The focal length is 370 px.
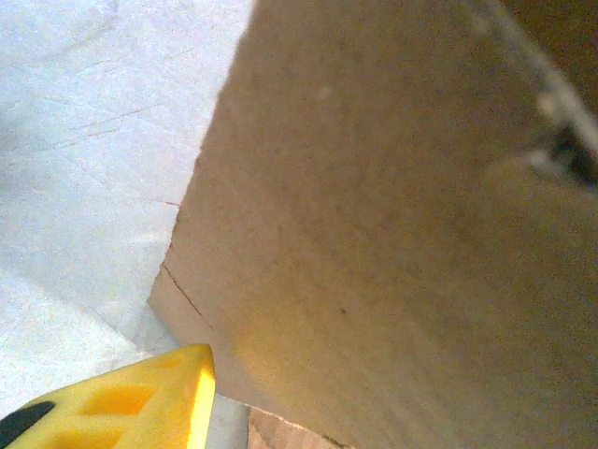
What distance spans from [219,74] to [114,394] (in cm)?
19.4

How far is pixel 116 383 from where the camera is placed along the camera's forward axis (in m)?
0.071

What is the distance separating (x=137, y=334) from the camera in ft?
0.503

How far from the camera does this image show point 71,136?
0.178m

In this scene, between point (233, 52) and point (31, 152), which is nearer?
point (31, 152)

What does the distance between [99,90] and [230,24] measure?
0.097 m

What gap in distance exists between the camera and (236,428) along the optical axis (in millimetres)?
150

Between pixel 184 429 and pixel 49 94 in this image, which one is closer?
pixel 184 429

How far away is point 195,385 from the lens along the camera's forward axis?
0.256 ft

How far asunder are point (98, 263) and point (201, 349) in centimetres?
9.8

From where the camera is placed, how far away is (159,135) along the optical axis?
192 mm

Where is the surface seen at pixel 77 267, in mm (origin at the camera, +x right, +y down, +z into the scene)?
(-93, 18, 156)

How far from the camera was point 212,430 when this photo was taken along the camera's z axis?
147 millimetres

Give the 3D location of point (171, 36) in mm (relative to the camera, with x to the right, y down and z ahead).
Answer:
(-74, -114, 220)

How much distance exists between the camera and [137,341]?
5.99 inches

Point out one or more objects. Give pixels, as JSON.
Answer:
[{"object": "cardboard panel", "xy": [393, 244]}]

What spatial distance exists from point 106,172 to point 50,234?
0.037 m

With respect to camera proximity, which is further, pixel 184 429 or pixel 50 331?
pixel 50 331
